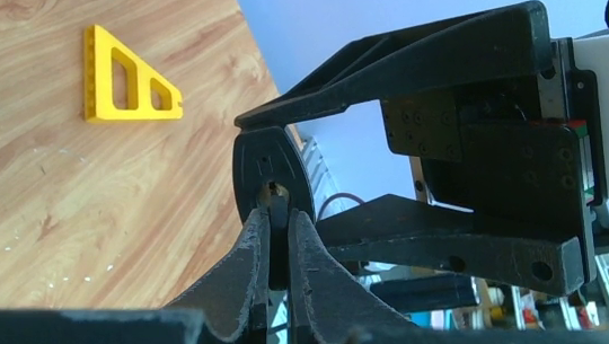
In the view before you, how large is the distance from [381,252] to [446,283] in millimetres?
721

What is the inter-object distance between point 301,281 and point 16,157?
0.358 meters

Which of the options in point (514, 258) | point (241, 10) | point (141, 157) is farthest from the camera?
point (241, 10)

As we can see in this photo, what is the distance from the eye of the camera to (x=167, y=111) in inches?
20.69

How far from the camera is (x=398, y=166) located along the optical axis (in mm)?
923

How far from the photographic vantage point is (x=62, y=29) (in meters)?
0.436

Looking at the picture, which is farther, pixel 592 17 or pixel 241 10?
pixel 241 10

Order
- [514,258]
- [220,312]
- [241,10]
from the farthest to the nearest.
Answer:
[241,10] > [514,258] > [220,312]

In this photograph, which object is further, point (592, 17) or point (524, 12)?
point (592, 17)

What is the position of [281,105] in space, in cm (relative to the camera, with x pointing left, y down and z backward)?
(1.0, -2.7, -19.8)

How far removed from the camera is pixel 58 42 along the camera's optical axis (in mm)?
429

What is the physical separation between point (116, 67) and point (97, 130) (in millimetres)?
79

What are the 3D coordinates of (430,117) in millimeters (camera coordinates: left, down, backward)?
(-56, -24, -221)

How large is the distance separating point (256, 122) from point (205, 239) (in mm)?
389

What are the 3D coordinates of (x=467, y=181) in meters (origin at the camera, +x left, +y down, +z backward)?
(-0.072, 0.004, -0.219)

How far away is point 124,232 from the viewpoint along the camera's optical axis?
0.453 meters

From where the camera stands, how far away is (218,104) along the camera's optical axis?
0.655m

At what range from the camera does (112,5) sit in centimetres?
50.4

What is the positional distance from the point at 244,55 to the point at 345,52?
0.546 metres

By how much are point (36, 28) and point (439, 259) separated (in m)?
0.389

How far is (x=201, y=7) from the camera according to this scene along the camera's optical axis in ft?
2.192

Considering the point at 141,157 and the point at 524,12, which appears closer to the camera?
the point at 524,12

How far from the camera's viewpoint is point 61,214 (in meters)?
0.395
